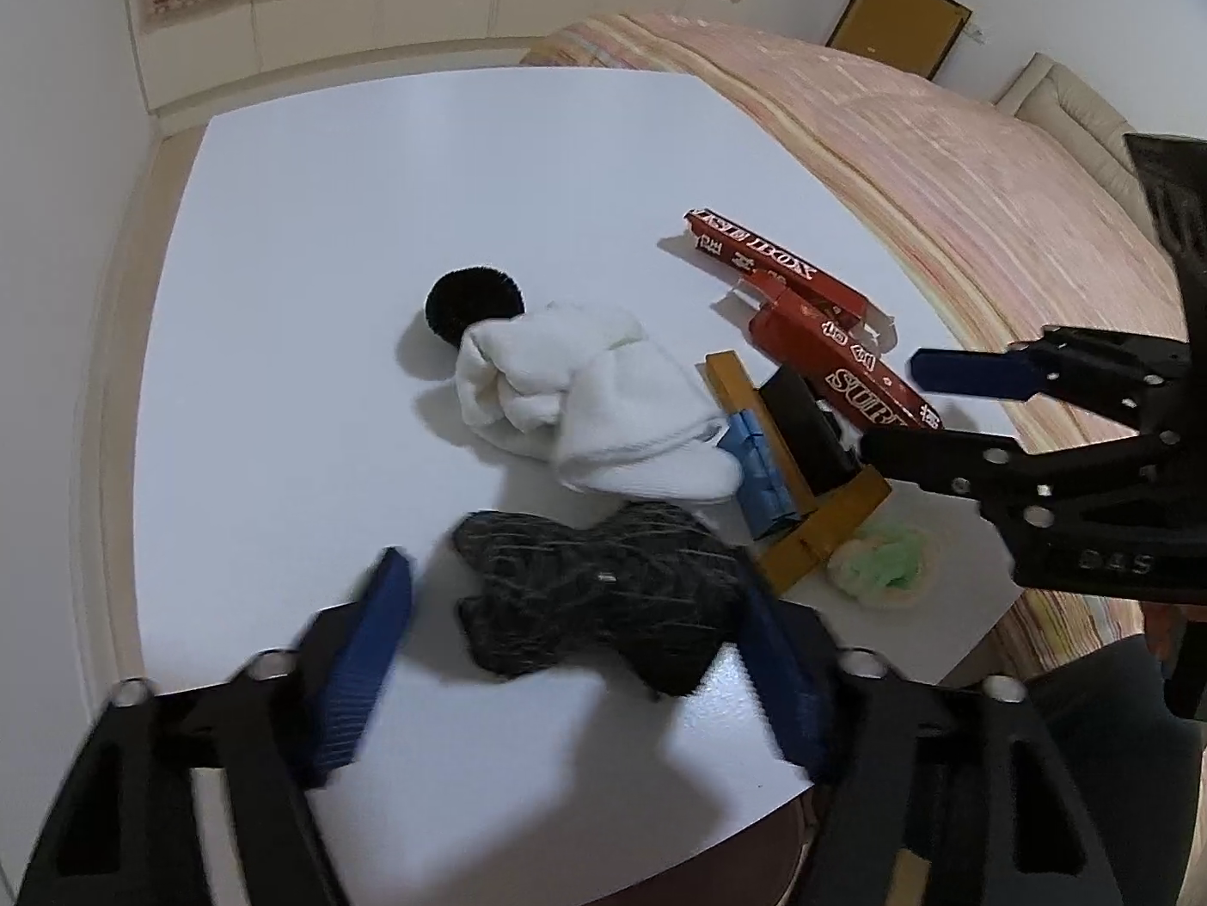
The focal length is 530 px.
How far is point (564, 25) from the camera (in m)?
1.32
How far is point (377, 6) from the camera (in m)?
1.03
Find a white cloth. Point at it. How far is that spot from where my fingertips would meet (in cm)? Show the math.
Where the fingertips would meet: at (565, 565), depth ≈ 13.1 cm
White cloth: at (567, 385), depth ≈ 12.6 cm
Forward = object depth − fingertip depth = 12.6 − 13.1 = -0.5 cm
Right of the fingertips ≈ 0.0 cm
Down from the fingertips ≈ -4.5 cm
Straight-line distance = √(forward² + right² + down²) = √((-0.5)² + 0.0² + (-4.5)²) = 4.5 cm
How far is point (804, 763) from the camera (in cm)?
6.3
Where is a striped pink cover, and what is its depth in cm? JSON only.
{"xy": [992, 218], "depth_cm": 51.9}
